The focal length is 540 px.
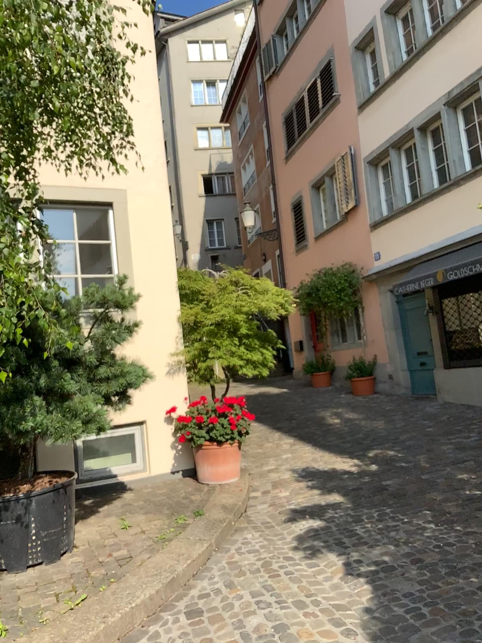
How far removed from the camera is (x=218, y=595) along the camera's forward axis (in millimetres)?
3137

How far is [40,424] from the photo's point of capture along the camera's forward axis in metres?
3.57

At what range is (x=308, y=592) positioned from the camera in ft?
10.0

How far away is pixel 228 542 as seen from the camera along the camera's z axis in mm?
3863

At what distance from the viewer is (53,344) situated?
11.5 ft

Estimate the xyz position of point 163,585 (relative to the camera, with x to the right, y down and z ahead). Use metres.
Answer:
(-0.47, 1.59, 3.23)

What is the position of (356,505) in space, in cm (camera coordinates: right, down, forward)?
(95, 153, 445)

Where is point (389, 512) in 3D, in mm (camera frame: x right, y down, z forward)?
(1143, 1496, 4188)

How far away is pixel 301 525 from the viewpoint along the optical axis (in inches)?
163

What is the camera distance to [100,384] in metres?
3.71

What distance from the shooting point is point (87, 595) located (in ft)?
9.94

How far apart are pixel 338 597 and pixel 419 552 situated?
0.75 metres

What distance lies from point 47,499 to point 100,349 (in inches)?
41.1

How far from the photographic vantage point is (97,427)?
3.76m
